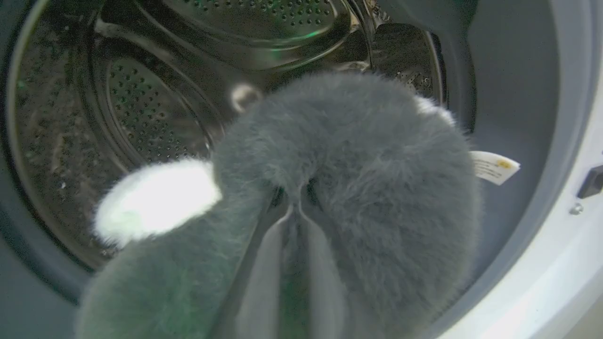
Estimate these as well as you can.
<question>What depth does the camera see the point at 529,195 at?</question>
<answer>5.2 inches.</answer>
<question>Please report the distance between the lens and the point at 472,312.</question>
<answer>7.1 inches.</answer>
<question>distance from camera to the point at 536,301?</question>
<answer>7.1 inches.</answer>
<question>How far is the point at 536,301 from the point at 529,195?</question>
<answer>5.0 inches.</answer>
